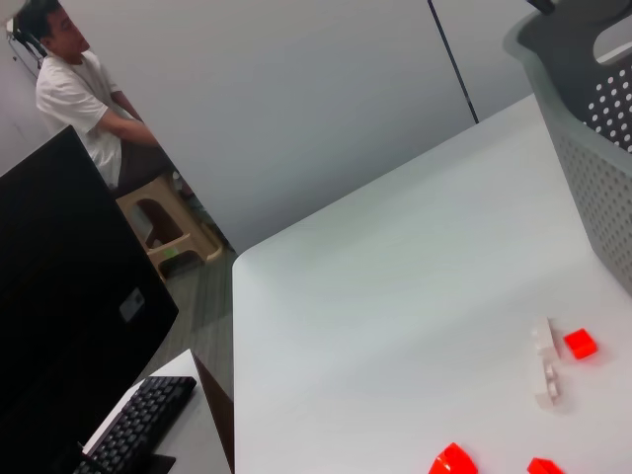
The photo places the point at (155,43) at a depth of 0.715m.
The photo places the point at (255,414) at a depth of 0.538m.
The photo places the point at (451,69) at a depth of 0.756m.
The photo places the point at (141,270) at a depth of 0.916m.
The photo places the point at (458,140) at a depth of 0.749m.
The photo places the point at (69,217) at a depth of 0.800m.
